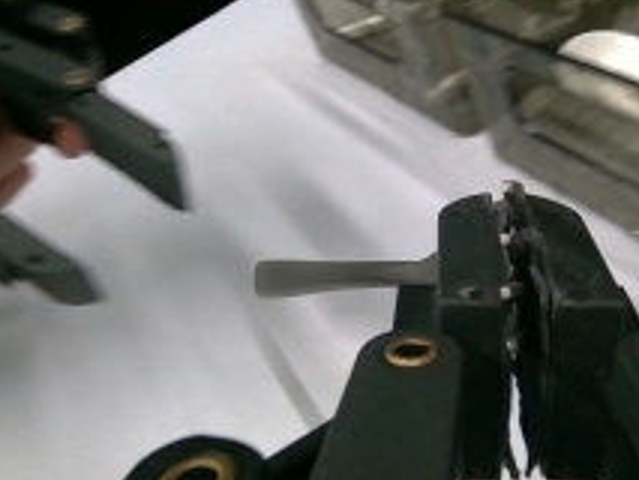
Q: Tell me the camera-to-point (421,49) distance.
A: about 27.4 cm
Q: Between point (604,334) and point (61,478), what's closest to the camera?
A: point (604,334)
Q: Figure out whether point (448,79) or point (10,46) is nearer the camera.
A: point (10,46)
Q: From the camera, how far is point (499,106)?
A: about 24.4 cm
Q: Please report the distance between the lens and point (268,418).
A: about 24.7 cm
